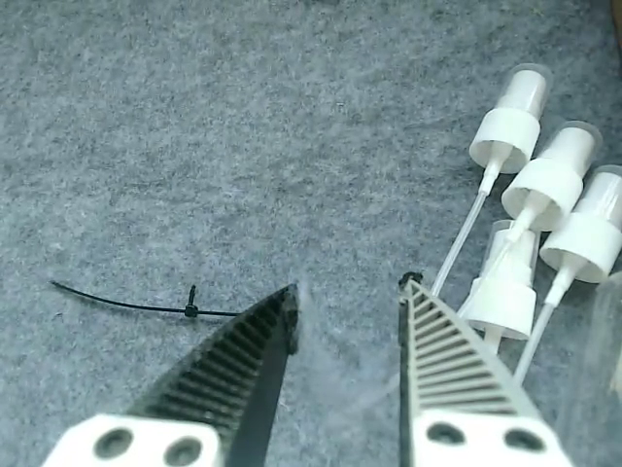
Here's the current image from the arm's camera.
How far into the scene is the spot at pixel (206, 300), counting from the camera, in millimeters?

196

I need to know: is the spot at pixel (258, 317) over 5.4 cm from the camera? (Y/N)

Y

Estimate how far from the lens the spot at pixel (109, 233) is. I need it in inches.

8.4

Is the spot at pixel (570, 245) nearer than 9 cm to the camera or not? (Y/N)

N

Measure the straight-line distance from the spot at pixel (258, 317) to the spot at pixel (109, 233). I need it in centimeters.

13.1

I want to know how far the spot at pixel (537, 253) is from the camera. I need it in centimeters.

17.3

